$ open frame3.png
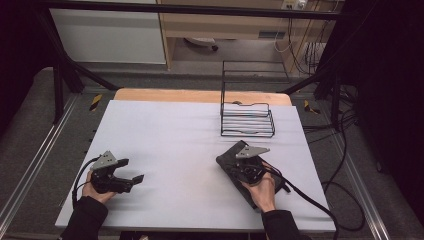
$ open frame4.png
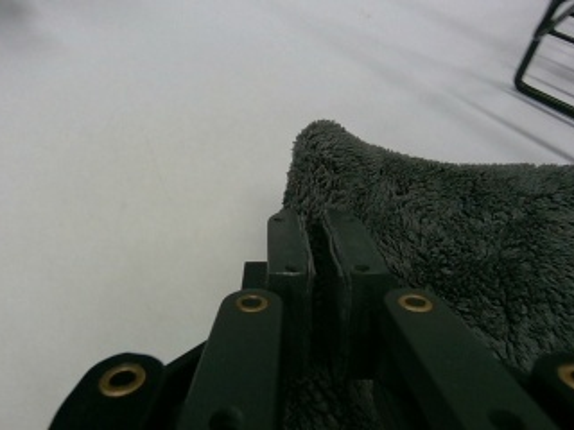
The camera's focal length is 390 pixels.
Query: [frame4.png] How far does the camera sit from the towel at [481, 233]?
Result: 13.2 cm
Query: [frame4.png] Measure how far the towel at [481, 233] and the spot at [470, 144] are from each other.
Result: 7.1 cm
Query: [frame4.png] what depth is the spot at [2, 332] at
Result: 15.0 cm
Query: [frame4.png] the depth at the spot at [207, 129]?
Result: 20.3 cm
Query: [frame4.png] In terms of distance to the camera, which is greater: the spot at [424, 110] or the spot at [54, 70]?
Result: the spot at [54, 70]
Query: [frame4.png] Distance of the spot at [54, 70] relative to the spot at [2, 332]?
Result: 16.8 cm
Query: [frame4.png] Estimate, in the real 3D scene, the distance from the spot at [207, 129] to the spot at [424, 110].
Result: 11.2 cm
